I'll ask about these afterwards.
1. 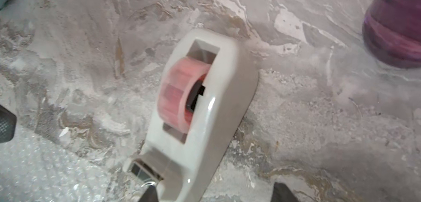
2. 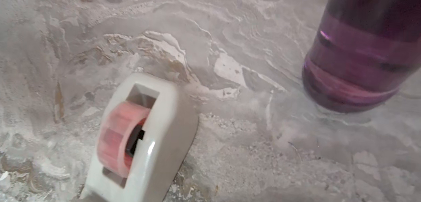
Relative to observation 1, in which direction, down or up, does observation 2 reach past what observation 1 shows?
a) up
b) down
a)
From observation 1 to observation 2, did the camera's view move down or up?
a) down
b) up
b)
